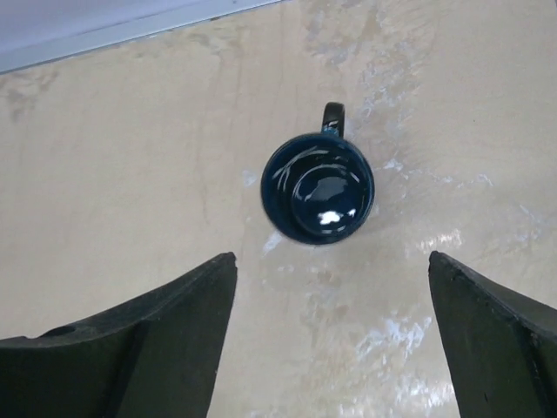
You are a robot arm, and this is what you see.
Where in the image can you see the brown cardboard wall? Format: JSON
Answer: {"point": null}
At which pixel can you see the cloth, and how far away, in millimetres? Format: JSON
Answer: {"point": null, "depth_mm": null}
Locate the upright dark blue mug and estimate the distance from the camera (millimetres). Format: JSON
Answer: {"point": [317, 187], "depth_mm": 374}
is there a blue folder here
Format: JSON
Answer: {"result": false}
